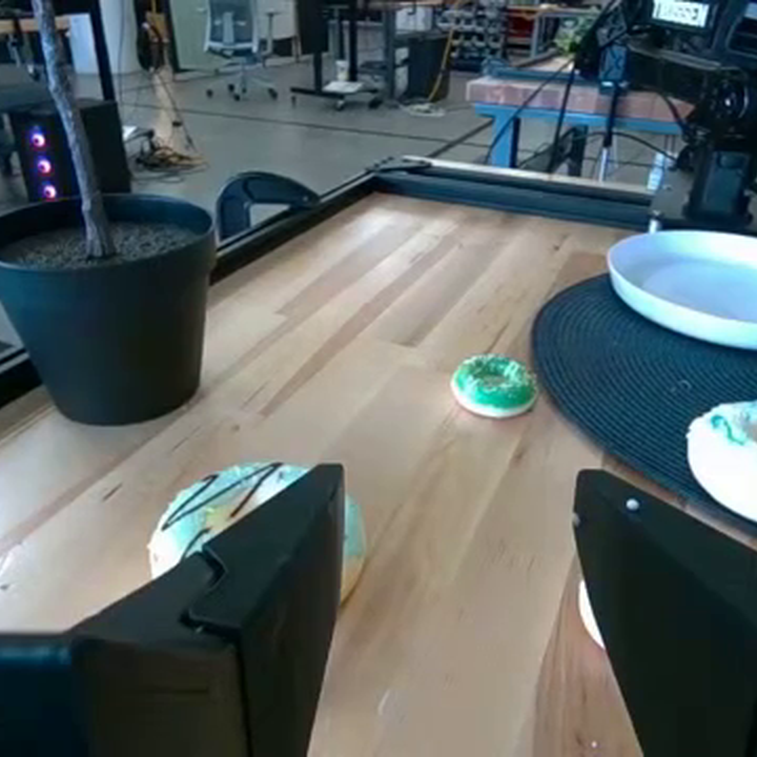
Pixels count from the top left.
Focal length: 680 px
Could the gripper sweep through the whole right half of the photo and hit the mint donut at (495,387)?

Yes

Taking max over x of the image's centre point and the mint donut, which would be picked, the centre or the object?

The object

